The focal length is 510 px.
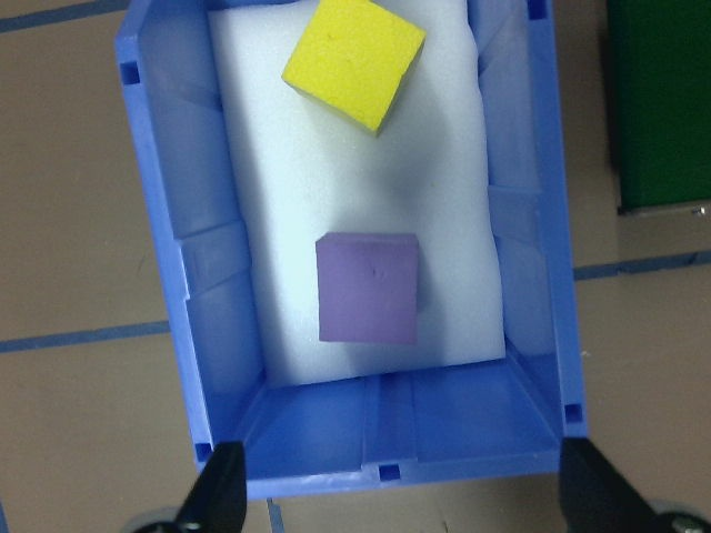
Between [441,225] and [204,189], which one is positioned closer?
[204,189]

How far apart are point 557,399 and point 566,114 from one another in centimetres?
20.8

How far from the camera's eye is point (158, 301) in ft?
1.321

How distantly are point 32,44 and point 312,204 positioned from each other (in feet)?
0.798

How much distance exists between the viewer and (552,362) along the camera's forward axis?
0.260m

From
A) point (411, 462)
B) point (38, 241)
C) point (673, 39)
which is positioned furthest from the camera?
point (38, 241)

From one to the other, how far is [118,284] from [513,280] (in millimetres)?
297

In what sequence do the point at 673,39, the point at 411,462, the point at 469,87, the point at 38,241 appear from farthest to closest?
1. the point at 38,241
2. the point at 469,87
3. the point at 673,39
4. the point at 411,462

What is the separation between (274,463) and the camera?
0.281m

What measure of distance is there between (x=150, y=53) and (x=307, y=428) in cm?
22.5

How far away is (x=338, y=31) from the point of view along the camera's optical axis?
27.5cm

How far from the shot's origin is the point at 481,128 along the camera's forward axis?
13.32 inches

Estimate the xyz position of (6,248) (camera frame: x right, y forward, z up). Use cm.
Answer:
(-27.8, 40.3, 1.5)

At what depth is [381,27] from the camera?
0.897 feet

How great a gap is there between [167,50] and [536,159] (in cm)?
20.0

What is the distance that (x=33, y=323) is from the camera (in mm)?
412

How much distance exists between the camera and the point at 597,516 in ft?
0.389

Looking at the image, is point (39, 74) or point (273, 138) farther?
point (39, 74)

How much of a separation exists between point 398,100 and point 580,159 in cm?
13.9

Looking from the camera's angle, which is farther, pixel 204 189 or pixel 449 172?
pixel 449 172

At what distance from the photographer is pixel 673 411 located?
0.393m

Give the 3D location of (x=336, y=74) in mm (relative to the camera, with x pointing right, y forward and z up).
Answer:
(-13, 278, 104)

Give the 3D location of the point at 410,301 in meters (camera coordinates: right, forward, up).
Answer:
(0.029, 0.296, -0.020)
